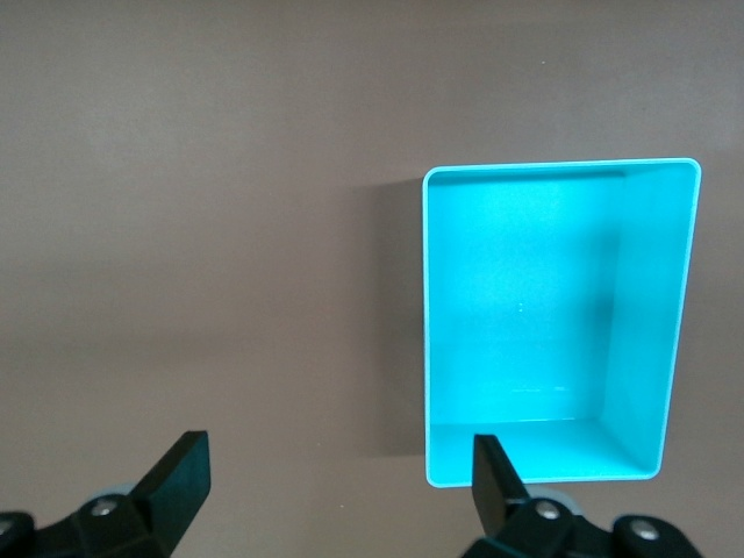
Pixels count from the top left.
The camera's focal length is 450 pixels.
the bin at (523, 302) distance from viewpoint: 51.6cm
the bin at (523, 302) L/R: Right
